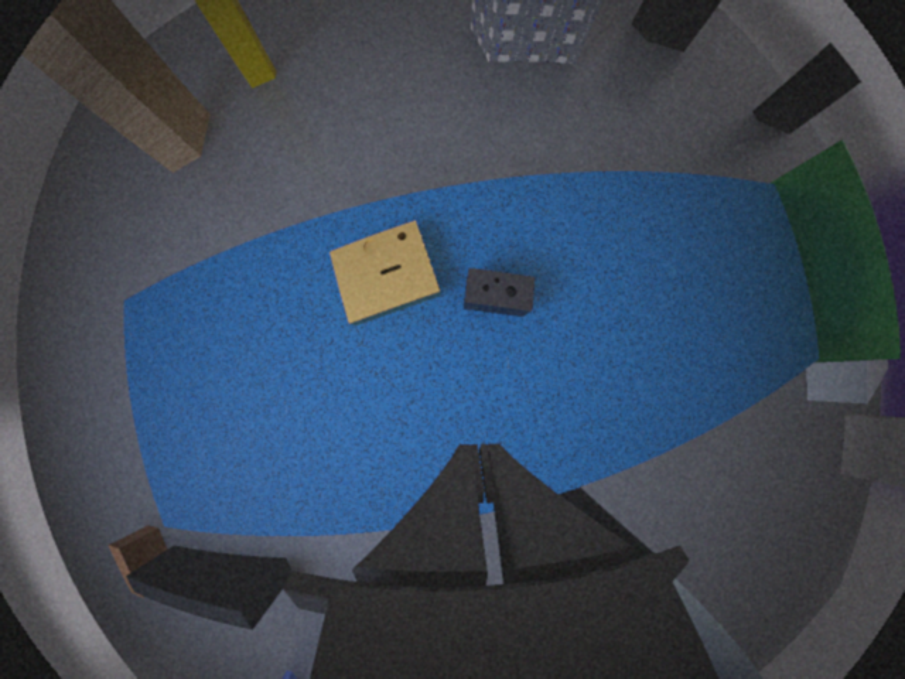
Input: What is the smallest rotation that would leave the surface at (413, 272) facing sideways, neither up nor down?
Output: 90°
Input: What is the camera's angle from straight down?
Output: 4°
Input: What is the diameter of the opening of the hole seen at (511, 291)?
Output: 16 millimetres
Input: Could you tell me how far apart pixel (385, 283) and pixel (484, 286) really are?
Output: 136 millimetres
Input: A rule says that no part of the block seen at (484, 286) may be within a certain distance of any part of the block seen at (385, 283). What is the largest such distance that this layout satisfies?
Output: 35 millimetres
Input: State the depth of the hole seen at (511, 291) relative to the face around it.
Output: 16 millimetres
